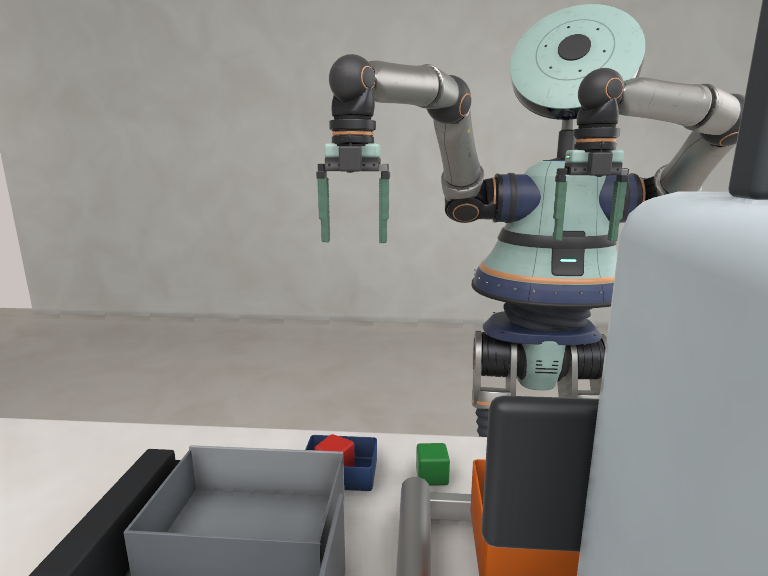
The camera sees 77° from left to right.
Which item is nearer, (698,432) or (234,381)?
(698,432)

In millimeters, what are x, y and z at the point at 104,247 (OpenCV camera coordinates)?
(-2352, -341, 4044)

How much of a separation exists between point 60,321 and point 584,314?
4.30 meters

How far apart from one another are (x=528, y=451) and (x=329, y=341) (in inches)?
130.88

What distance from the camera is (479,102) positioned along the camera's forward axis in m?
3.52

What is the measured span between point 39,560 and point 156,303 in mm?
3801

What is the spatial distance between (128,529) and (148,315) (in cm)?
399.2

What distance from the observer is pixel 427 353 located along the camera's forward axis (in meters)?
3.37

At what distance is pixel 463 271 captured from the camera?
3864mm

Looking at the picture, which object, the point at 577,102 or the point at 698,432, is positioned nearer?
the point at 698,432

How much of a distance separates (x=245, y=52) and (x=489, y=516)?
3.90m

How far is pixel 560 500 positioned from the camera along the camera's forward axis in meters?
0.33

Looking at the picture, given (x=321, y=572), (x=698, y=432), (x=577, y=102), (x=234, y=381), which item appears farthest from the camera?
(x=234, y=381)

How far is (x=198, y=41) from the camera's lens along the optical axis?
140.26 inches

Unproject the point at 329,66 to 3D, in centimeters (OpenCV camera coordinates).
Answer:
(-40.1, -163.1, 353.9)

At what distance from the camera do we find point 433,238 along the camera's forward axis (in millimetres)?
3813

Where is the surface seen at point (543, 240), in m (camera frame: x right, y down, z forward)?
(0.367, -0.109, 1.107)

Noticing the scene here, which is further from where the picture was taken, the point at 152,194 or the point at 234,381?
the point at 152,194

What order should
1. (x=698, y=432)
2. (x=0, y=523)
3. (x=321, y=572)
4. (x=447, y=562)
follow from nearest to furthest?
(x=698, y=432) → (x=321, y=572) → (x=447, y=562) → (x=0, y=523)

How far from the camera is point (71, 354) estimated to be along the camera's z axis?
3.37m

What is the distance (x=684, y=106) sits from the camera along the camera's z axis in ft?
2.56

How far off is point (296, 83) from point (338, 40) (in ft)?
1.42

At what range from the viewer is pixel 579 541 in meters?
0.34
